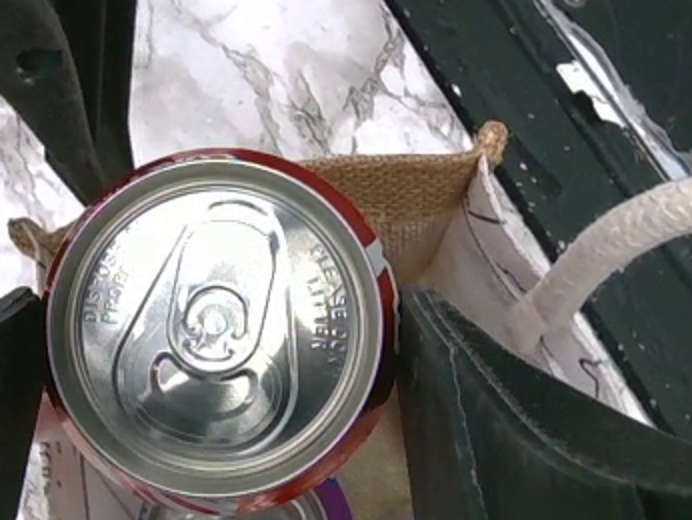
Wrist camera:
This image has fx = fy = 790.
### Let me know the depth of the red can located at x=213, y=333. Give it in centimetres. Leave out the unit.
12.4

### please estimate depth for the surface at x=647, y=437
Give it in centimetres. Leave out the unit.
8.5

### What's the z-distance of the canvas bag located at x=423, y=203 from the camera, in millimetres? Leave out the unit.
221

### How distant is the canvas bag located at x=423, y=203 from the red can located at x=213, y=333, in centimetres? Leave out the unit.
10.9

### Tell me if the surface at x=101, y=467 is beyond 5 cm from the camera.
yes

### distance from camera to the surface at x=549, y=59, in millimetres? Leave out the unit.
380

